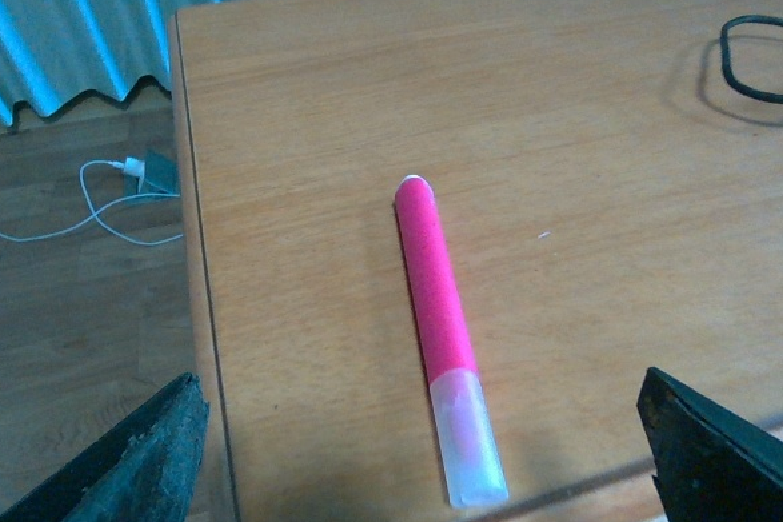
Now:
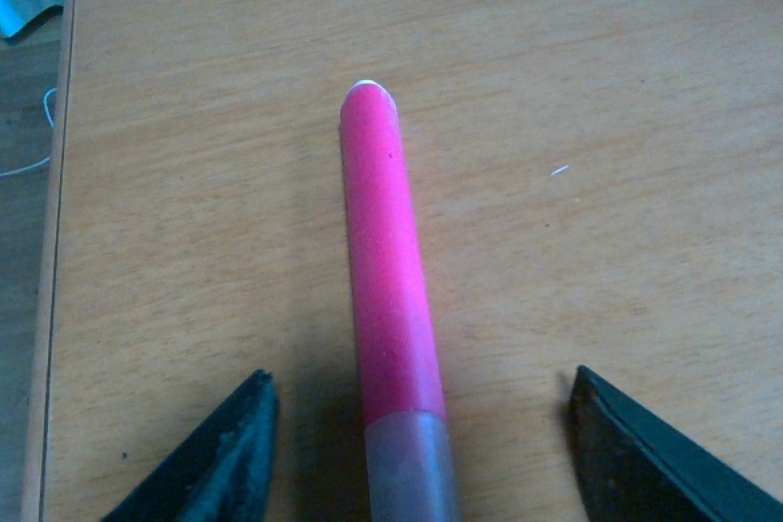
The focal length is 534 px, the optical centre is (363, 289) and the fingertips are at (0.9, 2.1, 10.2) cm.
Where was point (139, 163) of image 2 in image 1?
[256, 227]
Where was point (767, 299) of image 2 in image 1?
[676, 315]
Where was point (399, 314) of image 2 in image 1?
[448, 318]
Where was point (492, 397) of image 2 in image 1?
[505, 371]
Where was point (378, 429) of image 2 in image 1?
[439, 381]
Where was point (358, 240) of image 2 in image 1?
[416, 277]
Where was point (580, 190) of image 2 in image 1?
[557, 247]
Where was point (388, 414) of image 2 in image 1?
[446, 372]
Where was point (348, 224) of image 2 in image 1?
[407, 268]
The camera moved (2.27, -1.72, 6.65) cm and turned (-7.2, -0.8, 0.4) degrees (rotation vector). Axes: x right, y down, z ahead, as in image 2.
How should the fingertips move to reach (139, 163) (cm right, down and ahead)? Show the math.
Same point in image 1: (256, 227)
Lens distortion: small
Without the rotation = (256, 227) rotated by (7.2, 0.8, -0.4) degrees = (261, 159)
Shift in x = 261 − 139 = 122 px
Pixels from centre = 261 − 363 = -102 px
Depth = (focal length × move right − pixels from centre × move ahead) / shift = (534 × 2.27 − (-102) × 6.65) / 122 = (1212.18 − (-678.3)) / 122 = 1890.48 / 122 = 15.5 cm
Right of the camera = (x − centre x) × depth / focal length = (139 − 363) × 15.5 / 534 = -6.5 cm
Down from the camera = (y − centre y) × depth / focal length = (163 − 289) × 15.5 / 534 = -3.7 cm
From the fingertips = (right, down, depth) − fingertips = (-6.5, -3.7, 15.5) − (0.9, 2.1, 10.2) = (-7.4, -5.8, 5.3) cm
Would closing now pinch that exact spot? no
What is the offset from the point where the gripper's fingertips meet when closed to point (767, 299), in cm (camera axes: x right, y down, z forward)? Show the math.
Same point in image 1: (676, 315)
Lens distortion: small
Without the rotation = (676, 315) rotated by (7.2, 0.8, -0.4) degrees = (687, 245)
Shift in x = 687 − 767 = -80 px
Pixels from centre = 687 − 363 = 324 px
Depth = (focal length × move right − pixels from centre × move ahead) / shift = (534 × 2.27 − 324 × 6.65) / (-80) = (1212.18 − 2154.6) / (-80) = -942.42 / (-80) = 11.8 cm
Right of the camera = (x − centre x) × depth / focal length = (767 − 363) × 11.8 / 534 = 8.9 cm
Down from the camera = (y − centre y) × depth / focal length = (299 − 289) × 11.8 / 534 = 0.2 cm
From the fingertips = (right, down, depth) − fingertips = (8.9, 0.2, 11.8) − (0.9, 2.1, 10.2) = (8.0, -1.9, 1.6) cm
Would closing now pinch that exact spot? no
